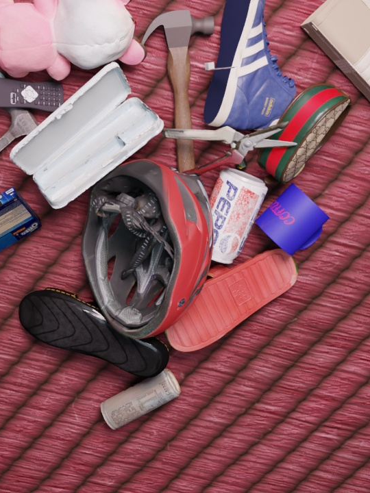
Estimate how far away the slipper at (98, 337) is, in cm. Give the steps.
Opposite edges: (19, 304), (169, 357)
True size across the view: about 26.5 cm
Size in pixels = sqrt((169 - 19)^2 + (357 - 304)^2) = 159 px
Focal length: about 630 px
Depth = focal length * true size / size in pixels = 630 * 26.5 / 159 = 105.0 cm
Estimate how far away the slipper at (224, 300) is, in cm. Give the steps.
Opposite edges: (167, 340), (287, 253)
True size across the view: about 24.5 cm
Size in pixels = sqrt((287 - 167)^2 + (340 - 253)^2) = 148 px
Depth = focal length * true size / size in pixels = 630 * 24.5 / 148 = 104.3 cm
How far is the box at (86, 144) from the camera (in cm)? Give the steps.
Opposite edges: (34, 182), (139, 99)
True size across the view: about 19.2 cm
Size in pixels = sqrt((139 - 34)^2 + (182 - 99)^2) = 134 px
Depth = focal length * true size / size in pixels = 630 * 19.2 / 134 = 90.3 cm
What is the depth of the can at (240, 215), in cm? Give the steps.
Opposite edges: (248, 173), (211, 260)
True size across the view: about 14.8 cm
Size in pixels = sqrt((248 - 211)^2 + (260 - 173)^2) = 95 px
Depth = focal length * true size / size in pixels = 630 * 14.8 / 95 = 98.1 cm
